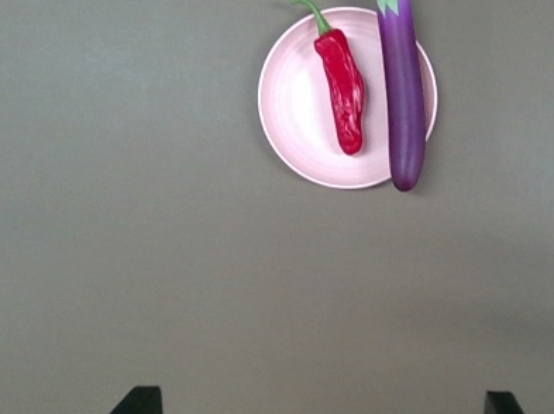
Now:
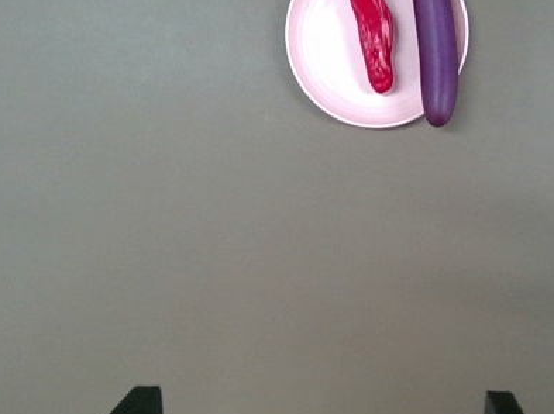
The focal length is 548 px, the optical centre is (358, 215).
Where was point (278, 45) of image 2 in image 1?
[250, 103]
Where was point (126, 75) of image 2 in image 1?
[96, 123]
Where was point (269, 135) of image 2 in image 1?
[237, 190]
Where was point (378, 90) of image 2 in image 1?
[347, 152]
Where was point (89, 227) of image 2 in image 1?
[47, 274]
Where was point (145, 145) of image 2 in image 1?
[111, 194]
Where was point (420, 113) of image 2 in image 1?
[387, 176]
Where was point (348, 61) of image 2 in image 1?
[319, 122]
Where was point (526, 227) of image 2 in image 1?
[488, 291]
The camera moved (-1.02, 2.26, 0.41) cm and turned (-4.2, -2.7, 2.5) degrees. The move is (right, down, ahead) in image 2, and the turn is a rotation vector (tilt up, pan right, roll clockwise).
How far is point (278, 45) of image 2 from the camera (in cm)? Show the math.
Match in image 1: (250, 103)
Lens distortion: small
Corrected for the turn = (250, 103) rotated by (4.2, 2.7, -2.5) degrees = (269, 66)
Shift in y = 66 - 45 = 21 px
Pixels from centre = 66 - 215 = -149 px
Depth = (focal length · move down - pixels from centre · move ahead) / shift = (548 · 2.26 - (-149) · 0.41) / 21 = (1238.48 - (-61.09)) / 21 = 1299.57 / 21 = 61.9 cm
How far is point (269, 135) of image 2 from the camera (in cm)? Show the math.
Match in image 1: (237, 190)
Lens distortion: small
Corrected for the turn = (237, 190) rotated by (4.2, 2.7, -2.5) degrees = (261, 155)
Shift in y = 155 - 135 = 20 px
Pixels from centre = 155 - 215 = -60 px
Depth = (focal length · move down - pixels from centre · move ahead) / shift = (548 · 2.26 - (-60) · 0.41) / 20 = (1238.48 - (-24.6)) / 20 = 1263.08 / 20 = 63.2 cm
